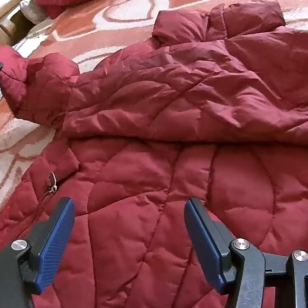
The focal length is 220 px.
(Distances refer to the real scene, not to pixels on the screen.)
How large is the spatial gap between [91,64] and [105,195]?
0.39 m

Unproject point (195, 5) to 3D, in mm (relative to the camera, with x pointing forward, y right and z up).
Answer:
(474, 120, 379)

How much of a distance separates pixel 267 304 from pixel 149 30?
55.5cm

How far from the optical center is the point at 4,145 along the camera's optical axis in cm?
44.6

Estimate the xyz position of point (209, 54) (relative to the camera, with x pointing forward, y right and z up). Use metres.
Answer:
(0.251, 0.072, 0.122)

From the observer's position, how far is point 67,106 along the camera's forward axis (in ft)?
1.13

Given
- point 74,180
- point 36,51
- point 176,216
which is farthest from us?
point 36,51

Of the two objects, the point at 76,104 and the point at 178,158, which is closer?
the point at 178,158

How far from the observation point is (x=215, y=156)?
211 millimetres

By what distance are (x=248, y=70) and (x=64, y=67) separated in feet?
1.06

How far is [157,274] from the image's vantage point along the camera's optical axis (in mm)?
163

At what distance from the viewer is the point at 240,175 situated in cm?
19.1

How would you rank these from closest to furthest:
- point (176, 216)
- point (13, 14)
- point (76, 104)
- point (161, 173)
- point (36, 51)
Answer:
point (176, 216), point (161, 173), point (76, 104), point (36, 51), point (13, 14)

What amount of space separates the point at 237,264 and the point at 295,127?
0.16m

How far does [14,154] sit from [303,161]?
19.51 inches

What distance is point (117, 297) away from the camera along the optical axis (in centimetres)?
16.2

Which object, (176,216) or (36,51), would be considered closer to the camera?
(176,216)

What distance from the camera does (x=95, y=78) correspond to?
29.7 cm

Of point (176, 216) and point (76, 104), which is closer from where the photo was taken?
point (176, 216)

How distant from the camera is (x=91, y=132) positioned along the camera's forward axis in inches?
10.86

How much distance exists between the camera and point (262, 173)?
18.6 centimetres

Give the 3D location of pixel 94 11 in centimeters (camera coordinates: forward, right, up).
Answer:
(74.4, -22.8, 58.6)

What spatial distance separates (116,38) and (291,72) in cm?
45.2
